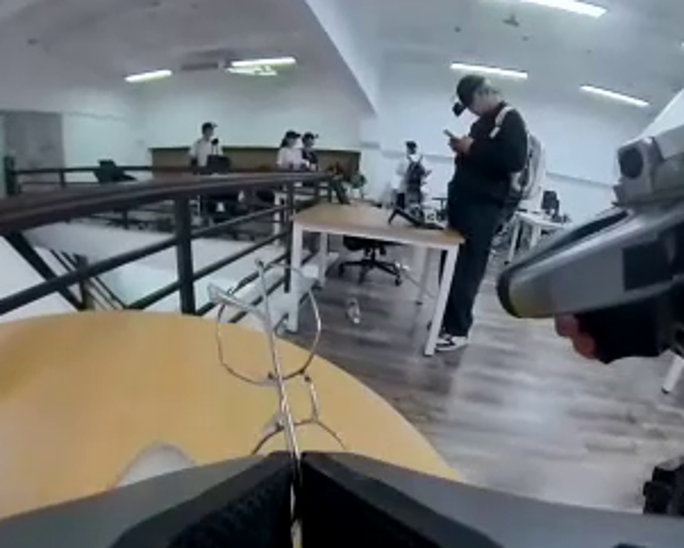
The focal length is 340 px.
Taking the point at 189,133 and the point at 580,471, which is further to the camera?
the point at 189,133

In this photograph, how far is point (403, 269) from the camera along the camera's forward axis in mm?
3591

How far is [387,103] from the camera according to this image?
19.726 ft

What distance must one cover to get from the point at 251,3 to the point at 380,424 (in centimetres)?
536.1

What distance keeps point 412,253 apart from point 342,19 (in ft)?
8.608

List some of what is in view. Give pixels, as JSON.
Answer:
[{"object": "glasses", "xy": [273, 353]}]

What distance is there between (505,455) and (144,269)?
165.14 inches

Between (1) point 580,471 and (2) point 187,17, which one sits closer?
(1) point 580,471

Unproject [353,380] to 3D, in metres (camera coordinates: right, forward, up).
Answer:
(0.020, 0.523, -0.167)

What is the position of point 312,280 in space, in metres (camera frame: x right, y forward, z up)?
(-0.248, 2.898, -0.057)

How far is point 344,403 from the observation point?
1.537 ft

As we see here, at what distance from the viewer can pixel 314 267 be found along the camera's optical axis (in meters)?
3.200

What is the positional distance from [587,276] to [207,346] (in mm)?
555

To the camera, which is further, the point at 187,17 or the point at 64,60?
the point at 64,60

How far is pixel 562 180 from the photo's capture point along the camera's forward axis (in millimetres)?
5478

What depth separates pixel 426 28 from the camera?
15.438 feet

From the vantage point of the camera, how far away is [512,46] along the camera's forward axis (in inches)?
192.79

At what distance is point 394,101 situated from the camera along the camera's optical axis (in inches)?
234.98
